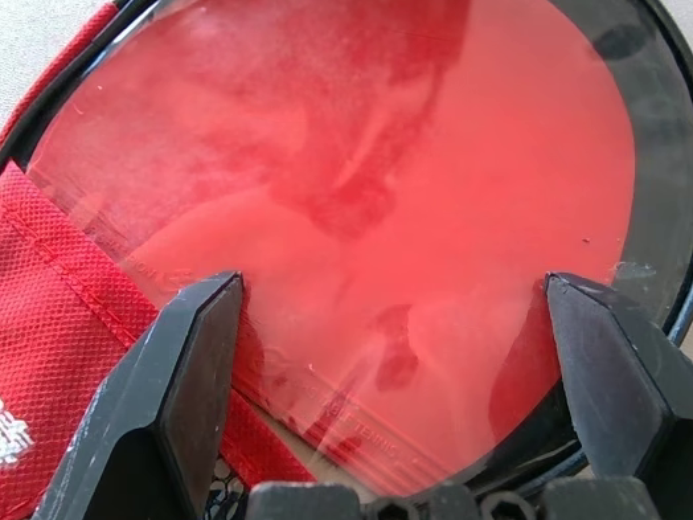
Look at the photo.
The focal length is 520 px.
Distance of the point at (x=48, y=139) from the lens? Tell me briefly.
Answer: Maybe 139 mm.
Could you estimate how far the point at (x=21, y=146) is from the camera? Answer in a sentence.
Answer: I'd say 137 mm.
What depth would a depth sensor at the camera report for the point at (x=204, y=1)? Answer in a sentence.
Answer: The depth is 158 mm.
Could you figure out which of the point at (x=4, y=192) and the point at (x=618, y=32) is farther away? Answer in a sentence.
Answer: It's the point at (x=618, y=32).
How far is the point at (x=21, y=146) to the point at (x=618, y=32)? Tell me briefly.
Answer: approx 168 mm
